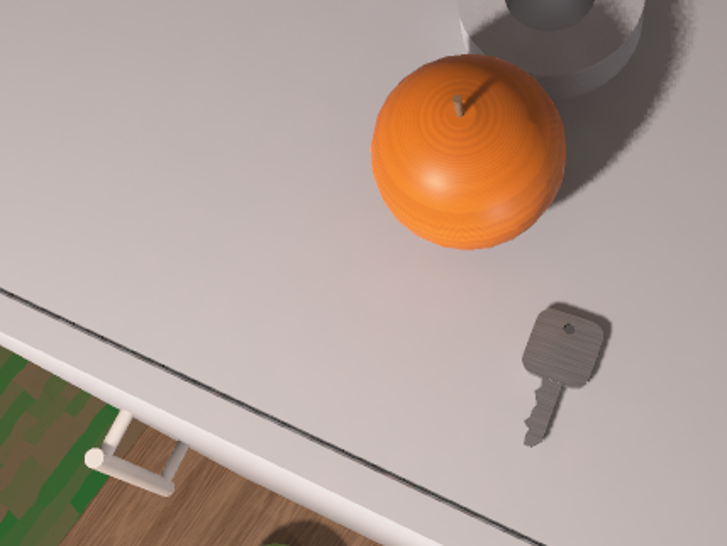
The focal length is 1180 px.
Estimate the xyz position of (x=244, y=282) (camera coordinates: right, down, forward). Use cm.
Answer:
(-4.1, 0.3, 41.3)

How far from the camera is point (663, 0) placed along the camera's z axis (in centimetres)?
41.9

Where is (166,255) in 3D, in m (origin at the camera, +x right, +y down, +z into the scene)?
(-0.069, -0.006, 0.421)

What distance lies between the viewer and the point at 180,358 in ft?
1.338

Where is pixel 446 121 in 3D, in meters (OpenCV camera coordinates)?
(0.025, -0.046, 0.355)

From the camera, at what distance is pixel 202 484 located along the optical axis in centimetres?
98.7

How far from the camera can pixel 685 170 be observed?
0.398m

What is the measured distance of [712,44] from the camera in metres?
0.411

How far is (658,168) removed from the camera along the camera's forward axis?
1.313 feet

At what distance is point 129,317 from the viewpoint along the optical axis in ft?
1.364

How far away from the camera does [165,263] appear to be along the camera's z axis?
42.0cm

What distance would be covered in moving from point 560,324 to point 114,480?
0.691m

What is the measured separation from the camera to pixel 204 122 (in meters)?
0.435
